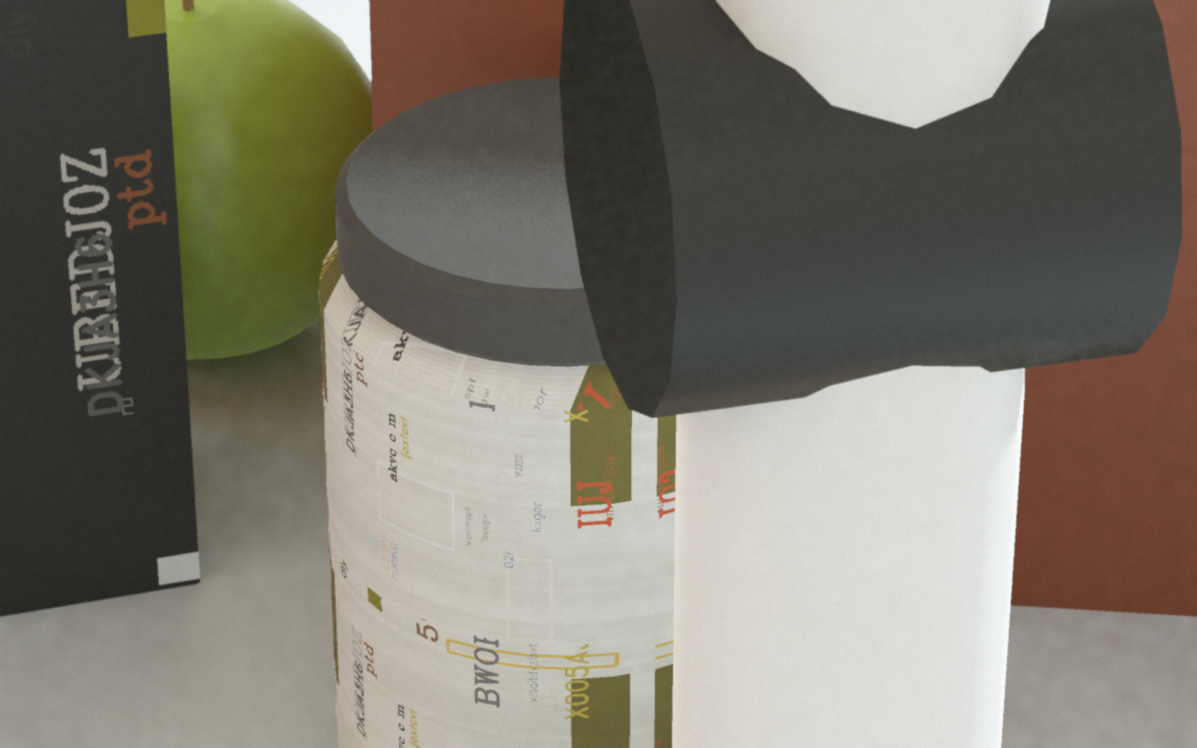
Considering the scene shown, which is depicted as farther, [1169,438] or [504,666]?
[1169,438]

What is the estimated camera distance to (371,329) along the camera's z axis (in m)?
0.69

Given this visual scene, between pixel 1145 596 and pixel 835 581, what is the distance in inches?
9.95

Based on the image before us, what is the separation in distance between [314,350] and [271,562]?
0.266 ft

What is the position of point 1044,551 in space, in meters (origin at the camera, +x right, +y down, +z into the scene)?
(0.087, 0.034, 0.795)

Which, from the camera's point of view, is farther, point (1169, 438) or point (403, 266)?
point (1169, 438)

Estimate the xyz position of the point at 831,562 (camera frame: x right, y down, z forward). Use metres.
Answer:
(0.032, 0.026, 0.555)

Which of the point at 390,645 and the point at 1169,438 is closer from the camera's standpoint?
the point at 390,645

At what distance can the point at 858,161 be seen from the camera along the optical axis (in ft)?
1.70

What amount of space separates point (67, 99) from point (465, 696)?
0.14m

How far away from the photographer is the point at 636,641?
0.70 metres

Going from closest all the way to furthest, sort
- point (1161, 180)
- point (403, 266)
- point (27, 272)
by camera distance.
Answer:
point (1161, 180)
point (403, 266)
point (27, 272)

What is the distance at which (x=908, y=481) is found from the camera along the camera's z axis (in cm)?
54.9

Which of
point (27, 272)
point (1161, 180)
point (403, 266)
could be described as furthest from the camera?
point (27, 272)

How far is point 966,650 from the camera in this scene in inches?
22.46

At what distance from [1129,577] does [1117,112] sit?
284 millimetres

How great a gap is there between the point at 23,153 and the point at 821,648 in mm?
242

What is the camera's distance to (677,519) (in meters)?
0.58

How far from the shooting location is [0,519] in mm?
786

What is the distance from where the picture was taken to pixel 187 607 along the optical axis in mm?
802

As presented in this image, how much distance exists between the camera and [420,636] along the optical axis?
27.73 inches

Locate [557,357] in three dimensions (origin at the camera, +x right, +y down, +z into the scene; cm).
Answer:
(-0.7, -0.3, 66.9)

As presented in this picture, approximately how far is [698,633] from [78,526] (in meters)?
0.24
